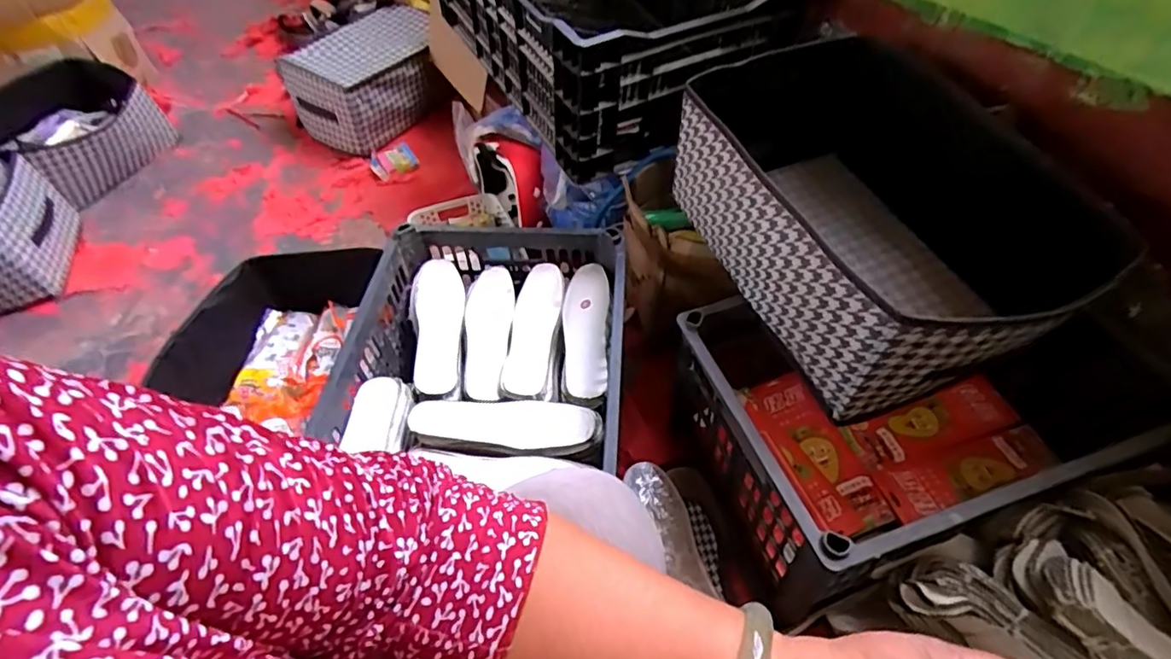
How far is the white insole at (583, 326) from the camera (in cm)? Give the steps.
Endpoints: (588, 264), (584, 405)
Actual size ≈ 19.5 cm
Size in the image = sqrt((588 - 584)^2 + (405 - 264)^2) = 141 px
Focal length ≈ 590 px
Depth = focal length * actual size / size in the image = 590 * 19.5 / 141 = 81.6 cm
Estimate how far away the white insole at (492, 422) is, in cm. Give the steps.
Endpoints: (407, 426), (602, 426)
Actual size ≈ 24.6 cm
Size in the image = 602 - 407 = 195 px
Depth = focal length * actual size / size in the image = 590 * 24.6 / 195 = 74.4 cm
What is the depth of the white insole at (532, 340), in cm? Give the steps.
Endpoints: (541, 263), (525, 399)
Actual size ≈ 19.3 cm
Size in the image = sqrt((541 - 525)^2 + (399 - 263)^2) = 137 px
Depth = focal length * actual size / size in the image = 590 * 19.3 / 137 = 83.1 cm
